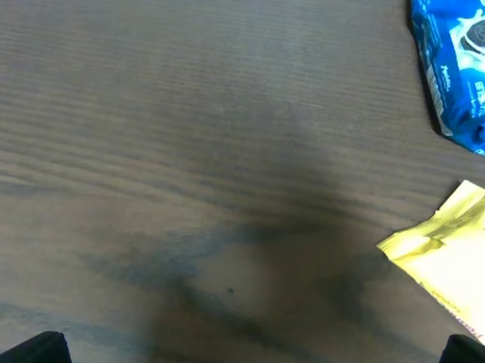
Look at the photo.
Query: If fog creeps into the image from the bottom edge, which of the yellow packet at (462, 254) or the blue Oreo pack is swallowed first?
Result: the yellow packet
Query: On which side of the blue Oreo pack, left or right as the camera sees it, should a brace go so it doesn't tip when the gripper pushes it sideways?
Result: right
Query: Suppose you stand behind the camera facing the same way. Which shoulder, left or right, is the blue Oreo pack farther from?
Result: left
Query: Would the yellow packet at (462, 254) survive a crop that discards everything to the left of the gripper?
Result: yes
